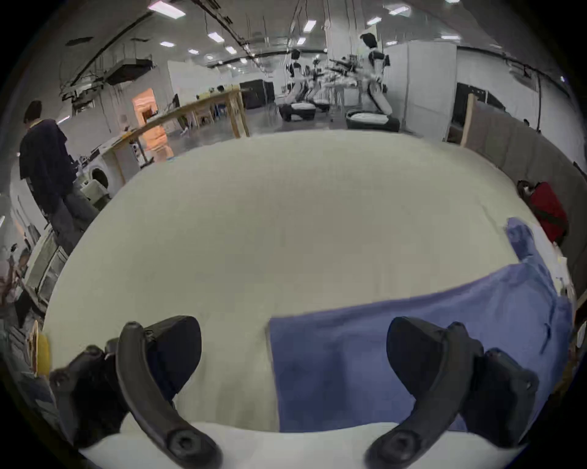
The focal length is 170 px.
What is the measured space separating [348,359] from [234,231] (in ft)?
0.765

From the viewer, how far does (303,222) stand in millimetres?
267

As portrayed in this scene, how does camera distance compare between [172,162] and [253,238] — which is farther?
[172,162]

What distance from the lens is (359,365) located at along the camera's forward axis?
4.74 inches

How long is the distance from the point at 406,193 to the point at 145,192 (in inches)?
31.41

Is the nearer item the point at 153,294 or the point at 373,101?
the point at 153,294

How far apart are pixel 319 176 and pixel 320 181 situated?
0.023 m

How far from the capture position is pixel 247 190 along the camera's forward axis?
14.08 inches

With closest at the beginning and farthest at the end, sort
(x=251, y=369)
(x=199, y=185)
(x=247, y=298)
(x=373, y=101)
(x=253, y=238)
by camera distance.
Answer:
1. (x=251, y=369)
2. (x=247, y=298)
3. (x=253, y=238)
4. (x=199, y=185)
5. (x=373, y=101)

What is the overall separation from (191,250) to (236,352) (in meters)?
0.177

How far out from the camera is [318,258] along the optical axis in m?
0.218

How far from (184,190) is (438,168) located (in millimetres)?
768

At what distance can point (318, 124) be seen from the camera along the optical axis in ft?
8.843

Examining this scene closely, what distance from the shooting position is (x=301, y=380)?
0.119 metres

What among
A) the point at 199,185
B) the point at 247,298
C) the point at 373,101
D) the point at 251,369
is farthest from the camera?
the point at 373,101

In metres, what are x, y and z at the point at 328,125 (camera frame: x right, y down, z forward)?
(0.603, -1.931, 2.624)

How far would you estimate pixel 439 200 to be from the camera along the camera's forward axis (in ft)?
0.930

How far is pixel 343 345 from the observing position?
13.8 cm

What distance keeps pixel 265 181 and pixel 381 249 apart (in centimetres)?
28.3

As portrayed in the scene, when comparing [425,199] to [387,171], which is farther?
[387,171]

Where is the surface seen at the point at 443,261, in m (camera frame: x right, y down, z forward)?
(0.215, 0.038, 0.188)

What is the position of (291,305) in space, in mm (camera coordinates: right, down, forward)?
(-2, 75, 177)

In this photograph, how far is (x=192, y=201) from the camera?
0.361 meters
